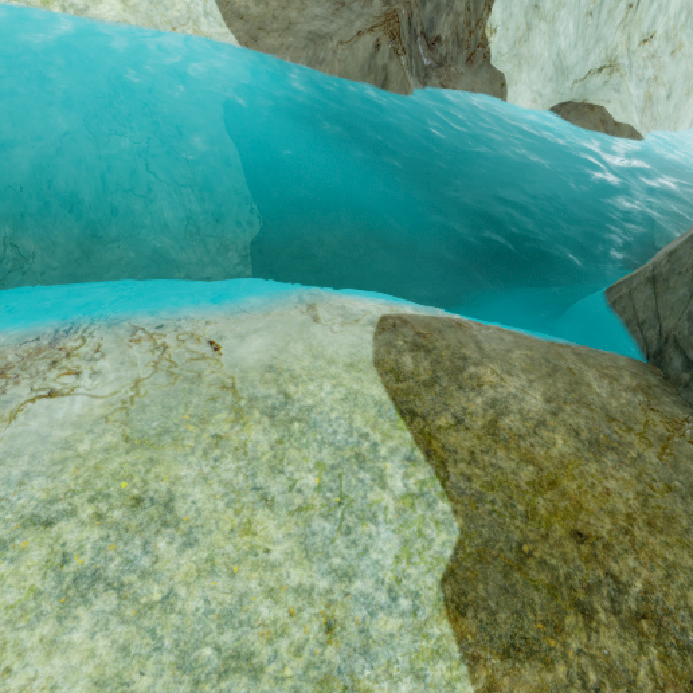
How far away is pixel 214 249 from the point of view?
14.2 m

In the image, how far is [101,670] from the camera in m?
3.45

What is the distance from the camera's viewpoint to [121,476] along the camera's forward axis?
4.39m

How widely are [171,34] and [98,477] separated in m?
15.2

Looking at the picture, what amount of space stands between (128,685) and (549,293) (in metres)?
13.2

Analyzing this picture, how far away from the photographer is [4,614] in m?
3.58

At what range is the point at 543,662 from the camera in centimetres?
397

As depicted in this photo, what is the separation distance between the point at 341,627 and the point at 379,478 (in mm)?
1448

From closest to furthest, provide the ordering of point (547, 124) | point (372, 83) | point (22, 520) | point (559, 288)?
point (22, 520) < point (559, 288) < point (372, 83) < point (547, 124)

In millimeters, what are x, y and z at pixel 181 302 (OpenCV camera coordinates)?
(-2451, -669, 6631)

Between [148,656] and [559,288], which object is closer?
[148,656]

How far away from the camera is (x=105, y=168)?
507 inches

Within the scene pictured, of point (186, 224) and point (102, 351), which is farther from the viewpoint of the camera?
point (186, 224)

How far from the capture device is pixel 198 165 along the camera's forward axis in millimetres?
13898

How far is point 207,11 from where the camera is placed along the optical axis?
571 inches

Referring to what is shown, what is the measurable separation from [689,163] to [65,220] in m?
30.4

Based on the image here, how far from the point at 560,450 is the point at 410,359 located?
2341 millimetres

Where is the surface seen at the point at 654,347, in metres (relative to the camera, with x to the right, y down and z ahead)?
(5.65, 0.01, 7.50)

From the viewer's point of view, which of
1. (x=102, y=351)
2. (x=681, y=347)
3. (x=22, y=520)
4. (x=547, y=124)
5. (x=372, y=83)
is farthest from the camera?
(x=547, y=124)

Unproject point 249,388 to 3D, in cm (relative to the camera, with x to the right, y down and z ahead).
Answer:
(-117, 51, 537)

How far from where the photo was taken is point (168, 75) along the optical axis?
1373 cm

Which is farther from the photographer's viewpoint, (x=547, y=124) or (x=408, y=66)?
(x=547, y=124)

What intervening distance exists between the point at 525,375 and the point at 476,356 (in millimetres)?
808
